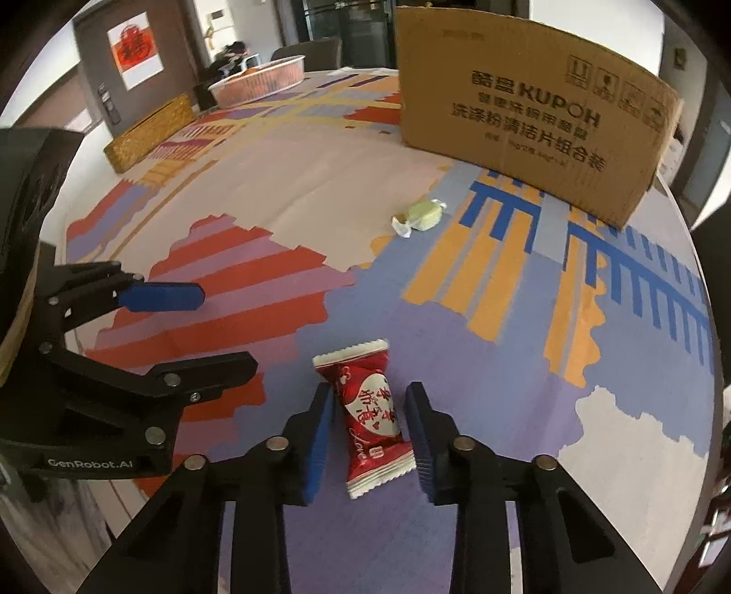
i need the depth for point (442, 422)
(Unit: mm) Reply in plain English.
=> Point (442, 422) has a depth from the camera of 90 millimetres.
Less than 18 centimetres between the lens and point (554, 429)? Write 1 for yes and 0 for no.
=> 1
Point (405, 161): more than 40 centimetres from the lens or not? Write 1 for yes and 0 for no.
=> 0
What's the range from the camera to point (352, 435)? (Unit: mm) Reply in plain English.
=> Point (352, 435) sits 105 millimetres from the camera.
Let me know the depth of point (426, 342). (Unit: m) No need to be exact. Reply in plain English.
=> The estimated depth of point (426, 342) from the camera is 0.14 metres.
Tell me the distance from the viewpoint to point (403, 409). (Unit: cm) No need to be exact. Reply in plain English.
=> The camera is separated from point (403, 409) by 13 centimetres.
